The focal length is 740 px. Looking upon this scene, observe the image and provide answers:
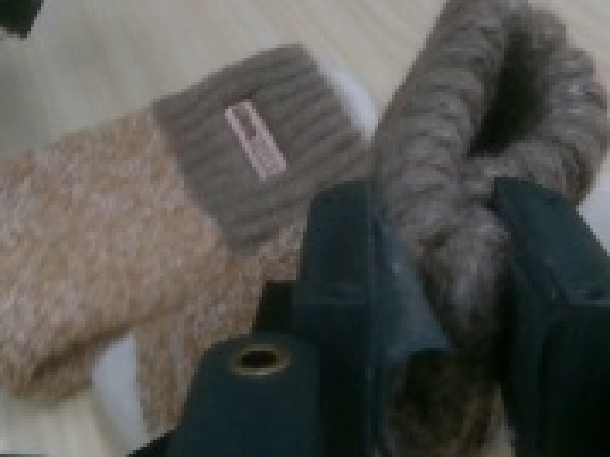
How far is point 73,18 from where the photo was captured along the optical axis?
1.199 ft

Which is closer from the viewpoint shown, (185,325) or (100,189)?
(185,325)

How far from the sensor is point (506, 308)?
0.088m

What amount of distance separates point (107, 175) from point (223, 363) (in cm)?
20.6

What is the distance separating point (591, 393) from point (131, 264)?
18.5 cm

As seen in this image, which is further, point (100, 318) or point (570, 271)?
point (100, 318)

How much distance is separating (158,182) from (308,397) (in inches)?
8.12

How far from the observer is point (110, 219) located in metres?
0.254

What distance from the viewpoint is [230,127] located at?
0.896ft

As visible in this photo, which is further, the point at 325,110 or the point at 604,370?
the point at 325,110

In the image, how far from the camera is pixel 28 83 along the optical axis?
1.110ft

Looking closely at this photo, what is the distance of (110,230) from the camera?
250 millimetres

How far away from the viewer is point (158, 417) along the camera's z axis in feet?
0.693

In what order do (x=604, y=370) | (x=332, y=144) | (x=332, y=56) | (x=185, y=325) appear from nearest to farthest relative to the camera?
(x=604, y=370) < (x=185, y=325) < (x=332, y=144) < (x=332, y=56)

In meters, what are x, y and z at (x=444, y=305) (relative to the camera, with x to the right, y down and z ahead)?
(0.017, 0.009, 0.088)

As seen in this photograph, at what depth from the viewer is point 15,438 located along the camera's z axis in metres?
0.239

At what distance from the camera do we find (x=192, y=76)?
33.3 cm

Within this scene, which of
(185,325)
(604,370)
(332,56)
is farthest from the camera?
(332,56)

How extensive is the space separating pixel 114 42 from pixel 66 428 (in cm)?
18.8

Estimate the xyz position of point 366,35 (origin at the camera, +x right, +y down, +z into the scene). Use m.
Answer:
(0.029, -0.091, 0.343)

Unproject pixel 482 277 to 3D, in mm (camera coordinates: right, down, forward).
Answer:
(21, 6, 87)

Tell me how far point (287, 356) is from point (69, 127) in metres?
0.271

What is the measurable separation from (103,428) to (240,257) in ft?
0.219
